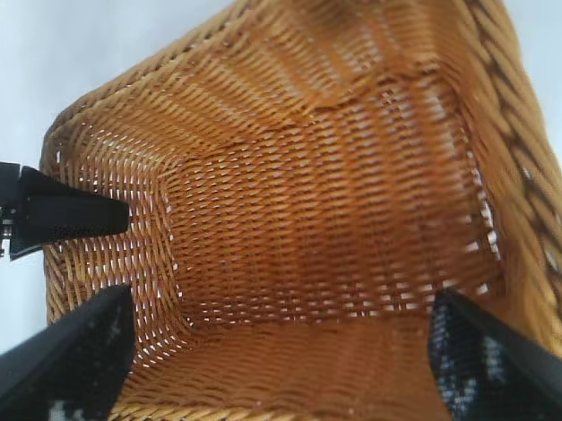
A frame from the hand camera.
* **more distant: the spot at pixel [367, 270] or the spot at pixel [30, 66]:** The spot at pixel [30, 66].
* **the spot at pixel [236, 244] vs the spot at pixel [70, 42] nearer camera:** The spot at pixel [236, 244].
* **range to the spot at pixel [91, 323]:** 9.7 cm.
